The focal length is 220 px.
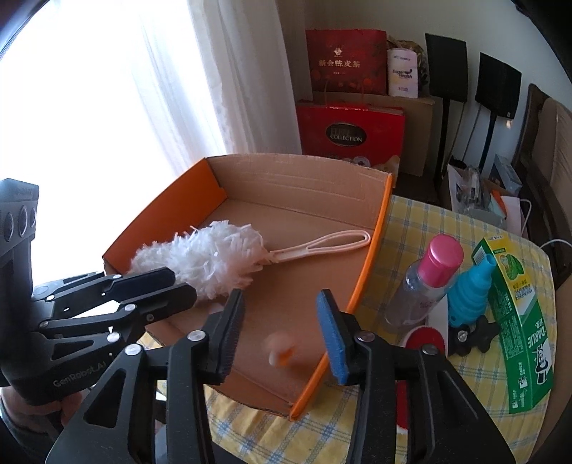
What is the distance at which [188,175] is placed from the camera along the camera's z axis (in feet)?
1.065

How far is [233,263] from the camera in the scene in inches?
8.47

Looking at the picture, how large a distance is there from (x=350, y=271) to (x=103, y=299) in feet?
0.824

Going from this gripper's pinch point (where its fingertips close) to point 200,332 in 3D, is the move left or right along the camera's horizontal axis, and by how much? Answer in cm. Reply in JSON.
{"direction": "left", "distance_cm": 3.3}

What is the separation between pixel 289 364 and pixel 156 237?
0.841 feet

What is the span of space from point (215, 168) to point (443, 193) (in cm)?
65.3

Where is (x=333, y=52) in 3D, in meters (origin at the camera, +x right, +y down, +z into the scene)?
(0.147, -0.513, 0.439)

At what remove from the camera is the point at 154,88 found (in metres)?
0.264

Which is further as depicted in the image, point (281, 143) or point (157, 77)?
point (281, 143)

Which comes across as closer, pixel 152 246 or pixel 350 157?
pixel 152 246

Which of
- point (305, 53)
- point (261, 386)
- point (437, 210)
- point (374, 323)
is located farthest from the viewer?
point (305, 53)

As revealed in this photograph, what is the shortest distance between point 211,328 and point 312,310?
0.159 m

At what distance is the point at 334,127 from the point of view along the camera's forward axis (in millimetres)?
548

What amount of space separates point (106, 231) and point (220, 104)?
31.9cm

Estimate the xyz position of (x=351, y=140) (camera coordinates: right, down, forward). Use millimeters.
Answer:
(200, -271, 553)

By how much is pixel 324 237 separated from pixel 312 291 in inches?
2.74

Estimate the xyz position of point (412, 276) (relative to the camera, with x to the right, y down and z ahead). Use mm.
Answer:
(95, 28, 136)

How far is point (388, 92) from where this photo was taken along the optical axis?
0.502 m

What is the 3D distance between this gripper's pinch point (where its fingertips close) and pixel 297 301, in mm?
114

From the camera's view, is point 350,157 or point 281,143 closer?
point 281,143

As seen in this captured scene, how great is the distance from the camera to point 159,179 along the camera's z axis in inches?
15.31

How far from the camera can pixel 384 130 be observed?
1.588 ft

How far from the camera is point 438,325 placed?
0.165 meters

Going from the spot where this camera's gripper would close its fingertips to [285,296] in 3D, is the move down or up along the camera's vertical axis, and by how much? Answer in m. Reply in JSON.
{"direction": "down", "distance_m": 0.031}

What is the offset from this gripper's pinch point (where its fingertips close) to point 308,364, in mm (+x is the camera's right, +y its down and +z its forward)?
(27, 88, 58)

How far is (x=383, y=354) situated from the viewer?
0.211 ft

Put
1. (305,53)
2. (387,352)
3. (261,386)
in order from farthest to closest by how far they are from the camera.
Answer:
(305,53), (261,386), (387,352)
